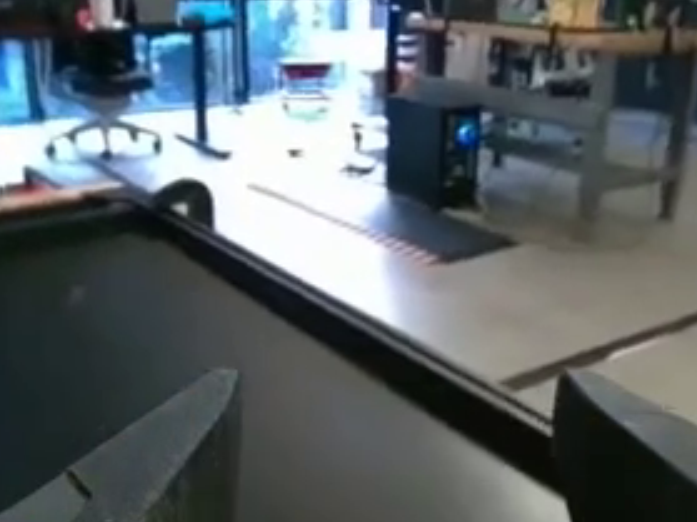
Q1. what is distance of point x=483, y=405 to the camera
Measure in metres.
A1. About 0.459 m.

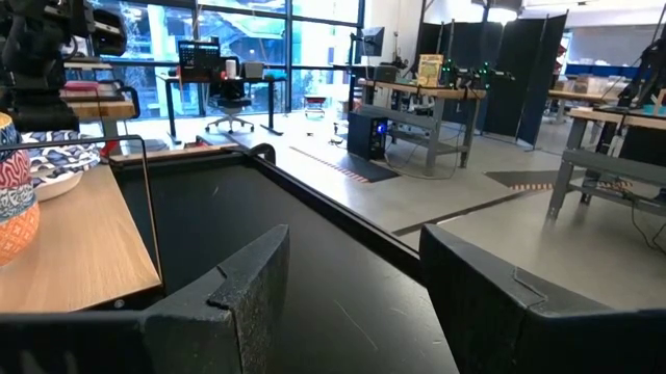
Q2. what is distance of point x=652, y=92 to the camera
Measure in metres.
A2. About 2.097 m.

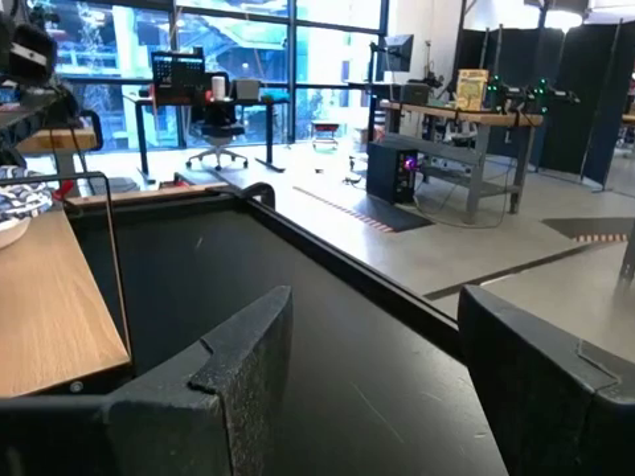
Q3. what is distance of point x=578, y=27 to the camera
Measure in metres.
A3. About 3.968 m.

